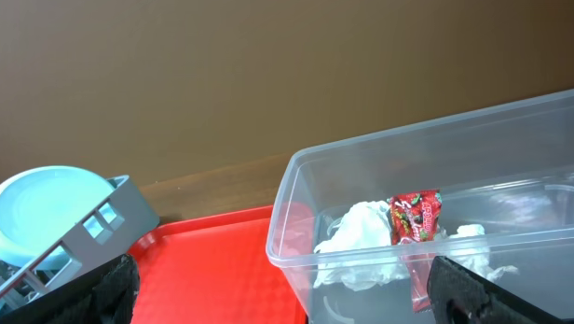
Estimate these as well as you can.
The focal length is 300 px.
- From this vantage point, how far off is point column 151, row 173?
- 27.7 in
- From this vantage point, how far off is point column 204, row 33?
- 21.3 in
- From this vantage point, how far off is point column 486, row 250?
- 7.2 in
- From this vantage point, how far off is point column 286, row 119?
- 23.9 in
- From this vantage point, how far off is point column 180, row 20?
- 21.0 in
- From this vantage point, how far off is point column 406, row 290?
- 8.7 in
